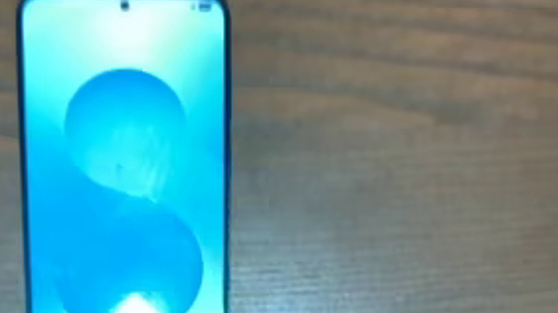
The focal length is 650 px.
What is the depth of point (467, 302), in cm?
27.5
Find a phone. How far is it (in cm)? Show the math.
Position in the image: (121, 38)
Edge pixels: (24, 193), (226, 193)
Apparent span = 226 - 24 = 202 px
Physical span ~ 7.4 cm
Distance from the camera = focal length * physical span / apparent span = 650 * 7.4 / 202 = 23.8 cm
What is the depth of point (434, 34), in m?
0.26
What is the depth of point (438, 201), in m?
0.27
